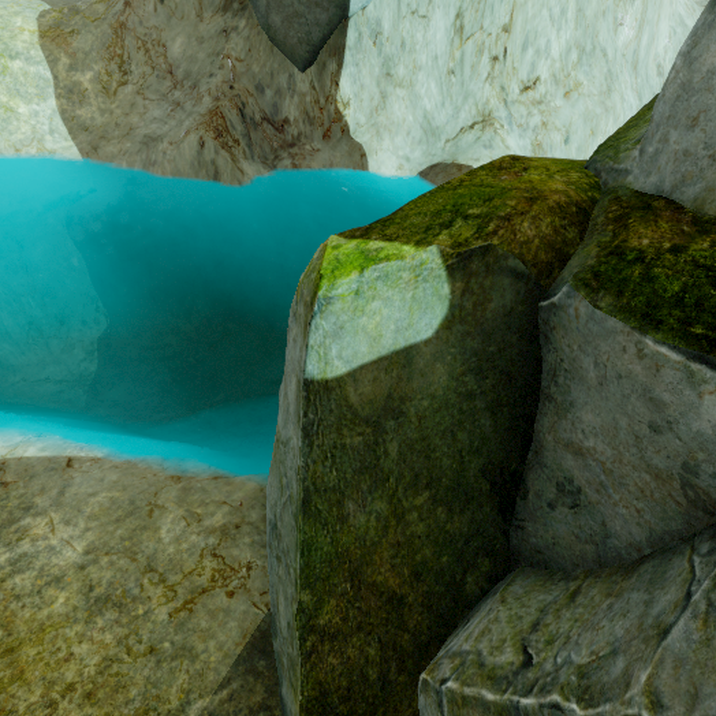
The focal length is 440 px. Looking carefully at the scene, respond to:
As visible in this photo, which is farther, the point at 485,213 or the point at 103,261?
the point at 103,261

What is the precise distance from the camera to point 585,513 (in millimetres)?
3412

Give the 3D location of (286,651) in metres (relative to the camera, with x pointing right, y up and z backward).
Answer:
(-0.84, -3.50, -5.32)

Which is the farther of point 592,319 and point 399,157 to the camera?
point 399,157

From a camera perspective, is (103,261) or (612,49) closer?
(103,261)

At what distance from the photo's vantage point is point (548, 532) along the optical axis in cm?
376

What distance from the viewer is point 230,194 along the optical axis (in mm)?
16309

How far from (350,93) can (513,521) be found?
59.4 feet

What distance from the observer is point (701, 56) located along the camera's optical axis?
3255mm

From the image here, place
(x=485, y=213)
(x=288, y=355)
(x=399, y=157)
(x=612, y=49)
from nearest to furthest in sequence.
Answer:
1. (x=485, y=213)
2. (x=288, y=355)
3. (x=399, y=157)
4. (x=612, y=49)

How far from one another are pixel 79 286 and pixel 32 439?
9.60m

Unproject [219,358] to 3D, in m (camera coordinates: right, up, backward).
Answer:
(-5.28, -0.01, -17.19)

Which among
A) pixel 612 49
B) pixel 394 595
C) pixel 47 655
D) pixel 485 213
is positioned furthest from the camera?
pixel 612 49

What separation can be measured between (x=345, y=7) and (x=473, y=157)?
280 inches

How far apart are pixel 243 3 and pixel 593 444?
19985mm

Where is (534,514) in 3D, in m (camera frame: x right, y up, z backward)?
(1.63, -1.43, -3.91)

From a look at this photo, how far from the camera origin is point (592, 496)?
3358 mm

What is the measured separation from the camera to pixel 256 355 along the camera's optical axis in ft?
57.0

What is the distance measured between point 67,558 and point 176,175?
13560 millimetres

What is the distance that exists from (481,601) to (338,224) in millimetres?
15539

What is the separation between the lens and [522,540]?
407 cm

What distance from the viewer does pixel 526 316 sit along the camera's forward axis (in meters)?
3.81

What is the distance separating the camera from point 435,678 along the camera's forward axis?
11.0 ft
